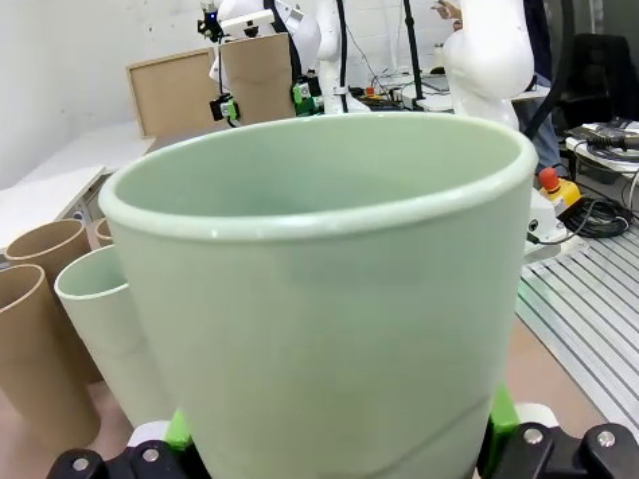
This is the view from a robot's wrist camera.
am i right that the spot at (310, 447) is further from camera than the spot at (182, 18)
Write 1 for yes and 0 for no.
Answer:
0
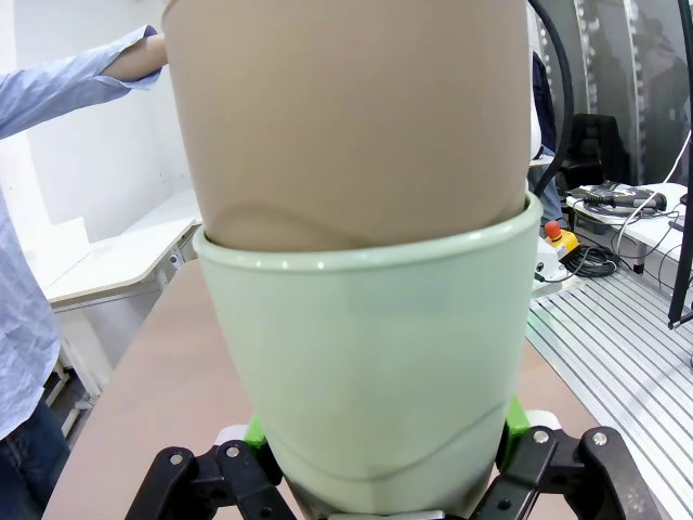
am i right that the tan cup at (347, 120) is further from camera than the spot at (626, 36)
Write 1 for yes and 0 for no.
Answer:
0
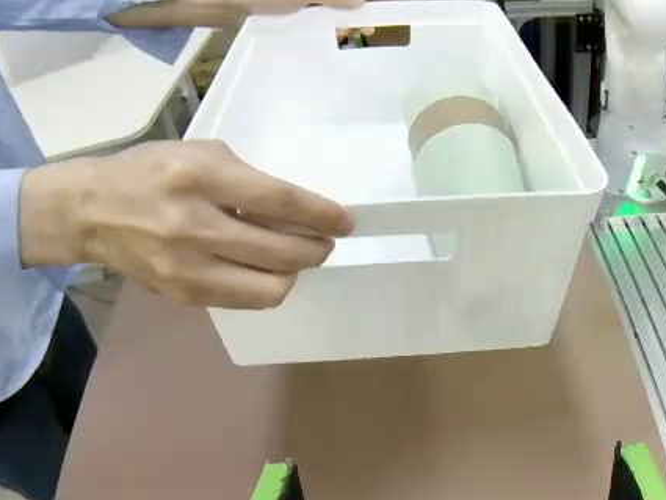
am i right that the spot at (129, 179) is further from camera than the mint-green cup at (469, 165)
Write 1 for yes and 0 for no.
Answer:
0
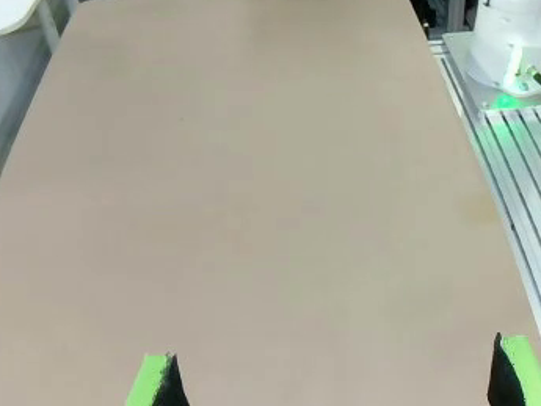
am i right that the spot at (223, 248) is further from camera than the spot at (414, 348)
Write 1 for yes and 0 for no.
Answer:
1
